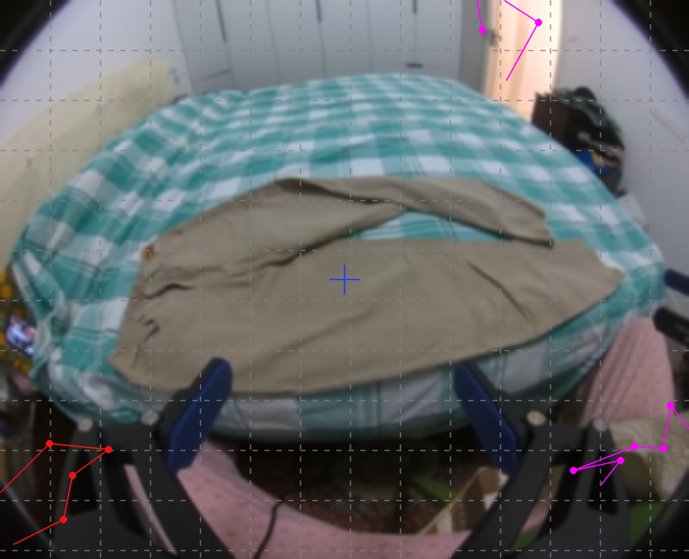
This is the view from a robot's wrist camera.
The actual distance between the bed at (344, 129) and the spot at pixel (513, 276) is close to 26.6in.
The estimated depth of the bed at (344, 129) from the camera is 29.4in.
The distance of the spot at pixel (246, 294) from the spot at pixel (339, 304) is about 5.7in.
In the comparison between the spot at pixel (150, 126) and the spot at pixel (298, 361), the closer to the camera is the spot at pixel (298, 361).
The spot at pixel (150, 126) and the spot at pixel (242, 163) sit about 18.3in from each other.
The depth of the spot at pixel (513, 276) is 14.0in.
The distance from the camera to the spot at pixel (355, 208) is 19.7in.
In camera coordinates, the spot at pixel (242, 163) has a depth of 25.7in.
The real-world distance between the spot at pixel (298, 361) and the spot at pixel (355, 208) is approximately 12.5in.
